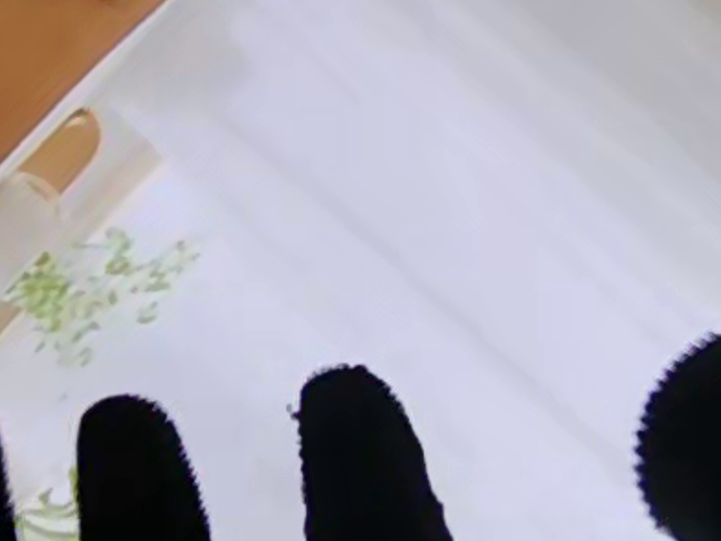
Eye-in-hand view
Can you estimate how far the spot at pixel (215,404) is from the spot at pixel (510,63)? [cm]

19 cm.

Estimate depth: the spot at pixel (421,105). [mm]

429 mm.

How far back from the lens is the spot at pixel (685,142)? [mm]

436 mm.

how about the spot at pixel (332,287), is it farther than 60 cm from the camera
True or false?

False.

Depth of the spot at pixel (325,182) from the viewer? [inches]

17 in.

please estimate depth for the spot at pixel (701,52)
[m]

0.44 m.

